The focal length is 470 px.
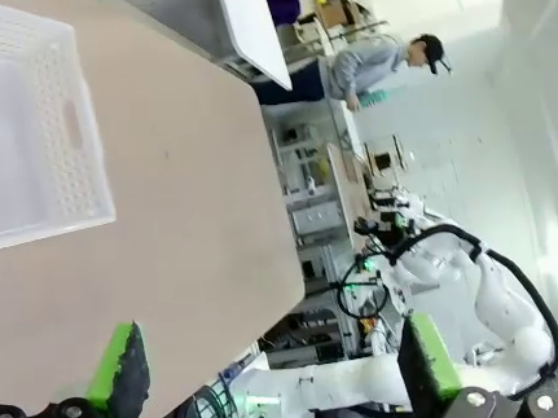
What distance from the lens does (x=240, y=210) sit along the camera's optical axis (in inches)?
36.10

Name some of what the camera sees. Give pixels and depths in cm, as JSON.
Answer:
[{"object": "basket", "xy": [75, 145], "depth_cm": 43.6}, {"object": "table", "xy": [184, 254], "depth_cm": 68.1}]

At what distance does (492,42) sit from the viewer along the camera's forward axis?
383.9 centimetres

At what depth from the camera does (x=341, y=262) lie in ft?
8.84

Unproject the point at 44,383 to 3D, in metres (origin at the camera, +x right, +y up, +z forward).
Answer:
(-0.217, -0.166, 0.380)

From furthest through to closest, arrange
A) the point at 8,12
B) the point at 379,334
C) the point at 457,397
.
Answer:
the point at 379,334, the point at 8,12, the point at 457,397

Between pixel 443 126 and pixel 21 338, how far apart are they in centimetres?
469.9

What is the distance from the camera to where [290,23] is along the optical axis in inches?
150.88

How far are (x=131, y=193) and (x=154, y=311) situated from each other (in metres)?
0.16

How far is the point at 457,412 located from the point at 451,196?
15.948 feet

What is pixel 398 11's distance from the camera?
3915 mm

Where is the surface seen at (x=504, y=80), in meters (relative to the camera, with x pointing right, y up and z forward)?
(2.254, 1.245, 4.180)

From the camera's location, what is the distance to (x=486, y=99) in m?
4.39

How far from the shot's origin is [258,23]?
156.6cm

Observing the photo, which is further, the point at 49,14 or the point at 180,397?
the point at 180,397

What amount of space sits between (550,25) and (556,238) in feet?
6.55

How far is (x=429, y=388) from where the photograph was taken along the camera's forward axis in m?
0.11

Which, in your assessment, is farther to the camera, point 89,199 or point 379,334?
point 379,334
